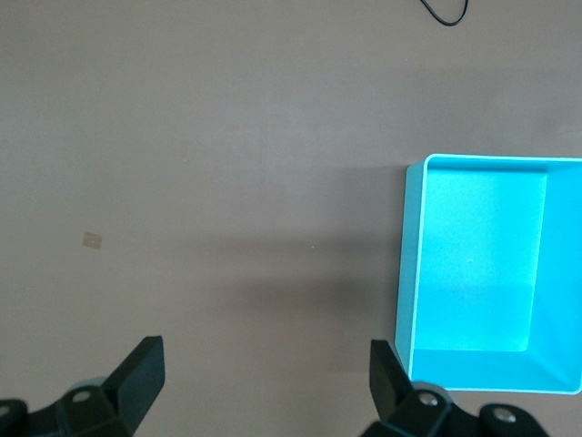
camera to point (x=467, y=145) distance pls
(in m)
0.542 m
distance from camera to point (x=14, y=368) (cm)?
58.5 cm
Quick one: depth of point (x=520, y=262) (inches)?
22.0 in
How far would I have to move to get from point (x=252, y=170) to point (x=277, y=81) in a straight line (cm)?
14.0 cm
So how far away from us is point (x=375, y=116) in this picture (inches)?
21.2 in
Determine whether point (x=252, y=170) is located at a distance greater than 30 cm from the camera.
yes
